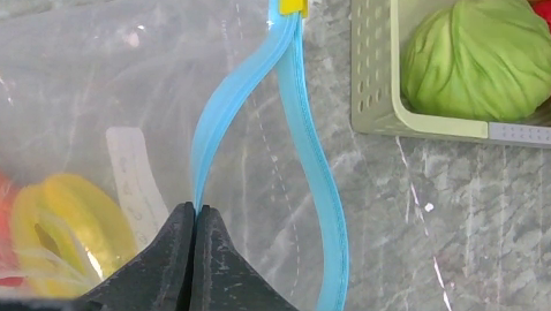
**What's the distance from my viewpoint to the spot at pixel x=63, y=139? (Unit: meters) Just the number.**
0.331

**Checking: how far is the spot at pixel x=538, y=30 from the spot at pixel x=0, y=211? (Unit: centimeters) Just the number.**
35.0

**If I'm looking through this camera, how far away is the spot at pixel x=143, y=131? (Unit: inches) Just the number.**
13.7

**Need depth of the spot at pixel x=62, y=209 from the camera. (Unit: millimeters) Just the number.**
262

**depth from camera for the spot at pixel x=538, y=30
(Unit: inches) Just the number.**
13.2

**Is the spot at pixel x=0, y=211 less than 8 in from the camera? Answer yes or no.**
No

